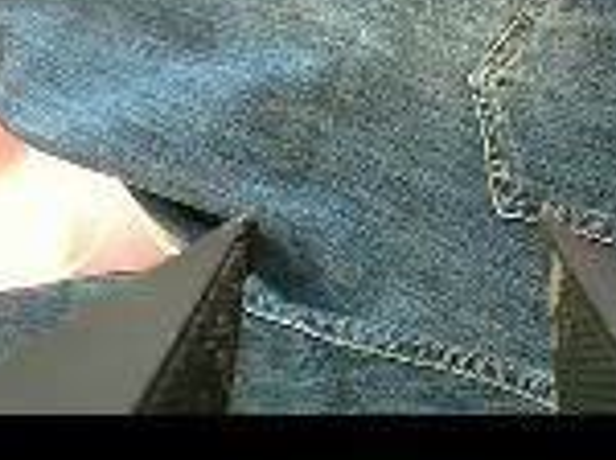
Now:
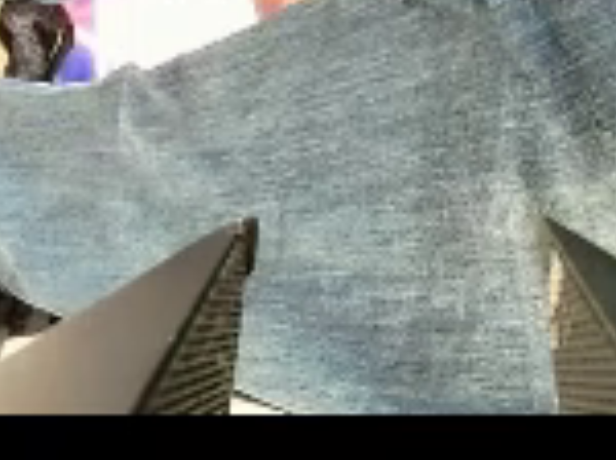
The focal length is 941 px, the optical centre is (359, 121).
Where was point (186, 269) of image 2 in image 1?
on the gripper
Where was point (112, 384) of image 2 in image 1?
on the gripper
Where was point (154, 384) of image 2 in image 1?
on the gripper
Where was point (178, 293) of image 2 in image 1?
on the gripper
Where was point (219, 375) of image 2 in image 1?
on the gripper
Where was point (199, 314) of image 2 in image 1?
on the gripper
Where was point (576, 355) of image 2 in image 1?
on the gripper
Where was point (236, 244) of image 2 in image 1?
on the gripper
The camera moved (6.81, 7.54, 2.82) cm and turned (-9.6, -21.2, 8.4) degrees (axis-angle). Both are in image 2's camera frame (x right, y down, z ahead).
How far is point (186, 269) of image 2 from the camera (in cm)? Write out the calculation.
Same point in image 1: it moves with the camera, so can't triangulate
Depth ≈ 14.2 cm
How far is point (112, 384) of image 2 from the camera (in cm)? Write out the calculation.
Same point in image 1: it moves with the camera, so can't triangulate
Depth ≈ 10.7 cm
